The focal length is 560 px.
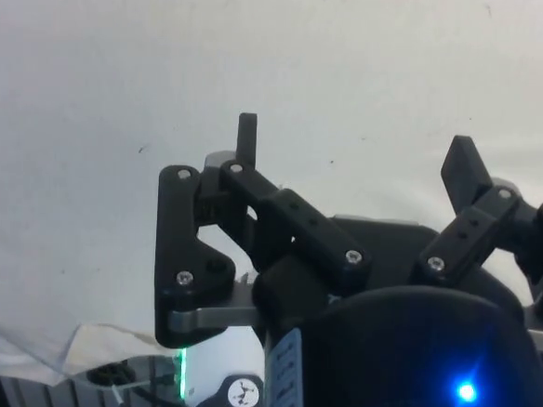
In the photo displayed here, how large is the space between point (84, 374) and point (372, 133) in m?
0.575

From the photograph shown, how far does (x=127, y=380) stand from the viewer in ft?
2.826

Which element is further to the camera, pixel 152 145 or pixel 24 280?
pixel 24 280

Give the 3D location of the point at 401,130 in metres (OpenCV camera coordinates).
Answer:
(0.131, -0.074, 0.575)

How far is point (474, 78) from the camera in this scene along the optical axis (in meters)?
0.538

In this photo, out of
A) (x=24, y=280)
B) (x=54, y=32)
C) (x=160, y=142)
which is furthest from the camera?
(x=24, y=280)

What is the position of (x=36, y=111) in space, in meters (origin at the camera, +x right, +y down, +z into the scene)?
(-0.228, -0.089, 0.558)

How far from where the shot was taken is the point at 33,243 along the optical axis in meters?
0.676

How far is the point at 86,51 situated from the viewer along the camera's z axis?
20.40 inches

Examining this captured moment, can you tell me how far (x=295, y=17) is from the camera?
49.9cm

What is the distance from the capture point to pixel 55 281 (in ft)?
2.358

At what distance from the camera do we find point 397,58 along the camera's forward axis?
1.718ft

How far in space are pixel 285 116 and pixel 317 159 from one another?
0.062 meters

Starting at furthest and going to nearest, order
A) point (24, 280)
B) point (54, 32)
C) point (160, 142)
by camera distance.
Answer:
point (24, 280)
point (160, 142)
point (54, 32)

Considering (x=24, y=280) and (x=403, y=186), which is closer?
(x=403, y=186)

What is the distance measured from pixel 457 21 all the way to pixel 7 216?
0.515 metres

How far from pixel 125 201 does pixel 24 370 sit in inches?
15.25

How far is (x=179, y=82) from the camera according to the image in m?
0.539

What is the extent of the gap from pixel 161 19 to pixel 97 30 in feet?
0.189

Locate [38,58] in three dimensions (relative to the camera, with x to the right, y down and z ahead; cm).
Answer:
(-21.1, -13.1, 52.2)

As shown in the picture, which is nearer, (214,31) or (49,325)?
(214,31)

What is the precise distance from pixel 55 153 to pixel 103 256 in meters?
0.153

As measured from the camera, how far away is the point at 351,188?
24.56 inches
